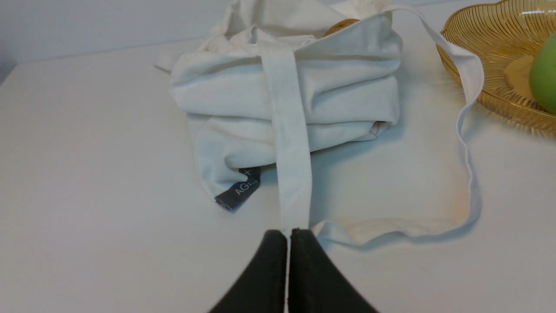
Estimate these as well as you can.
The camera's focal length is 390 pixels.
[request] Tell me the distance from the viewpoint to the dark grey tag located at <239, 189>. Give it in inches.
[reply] about 13in
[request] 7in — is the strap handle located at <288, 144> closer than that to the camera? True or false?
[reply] false
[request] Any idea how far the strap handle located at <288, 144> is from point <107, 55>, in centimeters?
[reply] about 39cm
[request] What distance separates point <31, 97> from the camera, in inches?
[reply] about 19in
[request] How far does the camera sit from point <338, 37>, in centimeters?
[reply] about 30cm
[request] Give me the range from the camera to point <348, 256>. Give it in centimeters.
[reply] about 27cm
